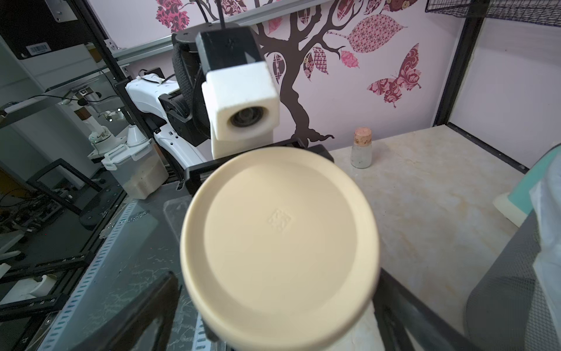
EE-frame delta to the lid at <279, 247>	right 0.2 centimetres; up 2.8 centimetres; back 0.7 centimetres
